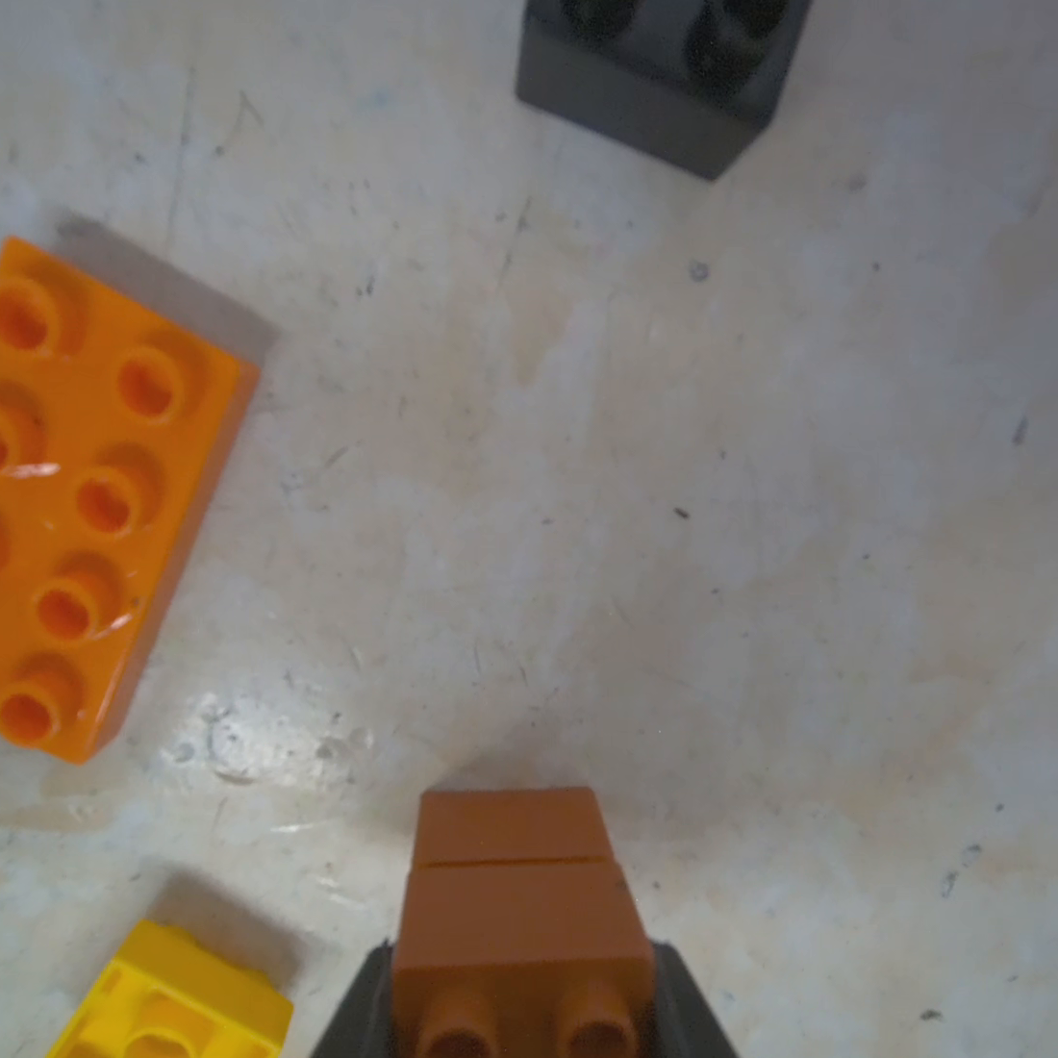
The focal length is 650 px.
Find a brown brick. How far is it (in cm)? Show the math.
Location: (523, 908)
Opposite edges: (394, 960), (653, 960)
Span in pixels = 653 - 394 = 259 px
Real span ~ 3.1 cm
Distance from the camera = focal length * real span / span in pixels = 650 * 3.1 / 259 = 7.8 cm
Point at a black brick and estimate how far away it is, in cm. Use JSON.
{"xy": [663, 68], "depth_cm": 7.2}
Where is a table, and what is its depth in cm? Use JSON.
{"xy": [918, 578], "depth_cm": 11.0}
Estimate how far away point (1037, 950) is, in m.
0.131
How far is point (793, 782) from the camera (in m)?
0.118
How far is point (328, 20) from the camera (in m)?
0.086
